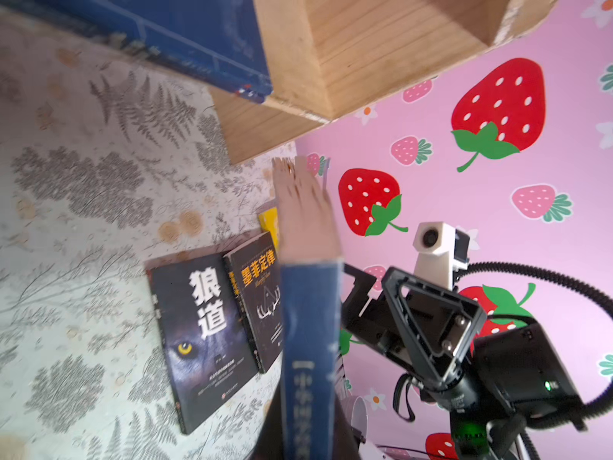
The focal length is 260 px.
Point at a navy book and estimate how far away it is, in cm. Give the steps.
Pixel: (210, 363)
Endpoints: (186, 261), (220, 405)
Apparent span = √((220 - 186)² + (405 - 261)²) = 148 px
Actual span ≈ 20.4 cm
Distance = focal length · actual span / apparent span = 260 · 20.4 / 148 = 35.8 cm
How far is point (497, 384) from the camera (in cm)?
22.8
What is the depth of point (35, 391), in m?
0.231
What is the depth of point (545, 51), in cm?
50.0
